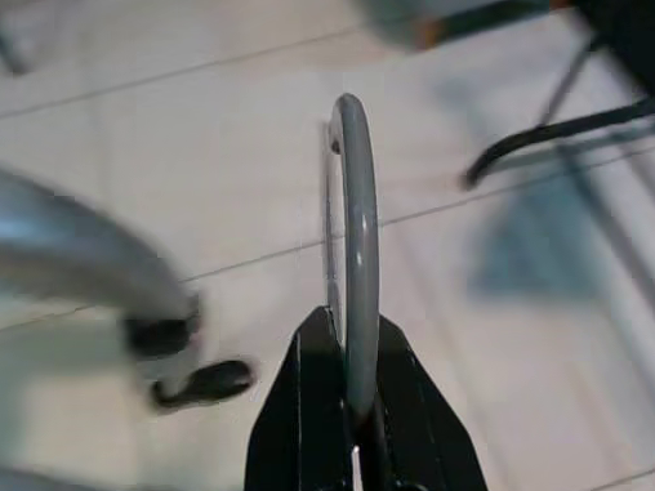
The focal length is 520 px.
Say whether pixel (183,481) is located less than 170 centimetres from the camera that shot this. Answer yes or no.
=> Yes
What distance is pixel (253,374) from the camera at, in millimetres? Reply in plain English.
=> The range from the camera to pixel (253,374) is 843 millimetres.
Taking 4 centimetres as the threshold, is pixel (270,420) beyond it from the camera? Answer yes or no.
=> Yes
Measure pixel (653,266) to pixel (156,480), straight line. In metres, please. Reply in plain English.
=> Going straight from pixel (653,266) to pixel (156,480) covers 0.908 metres.
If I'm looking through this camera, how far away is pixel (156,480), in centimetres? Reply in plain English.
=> The z-distance from the camera to pixel (156,480) is 77.7 centimetres.
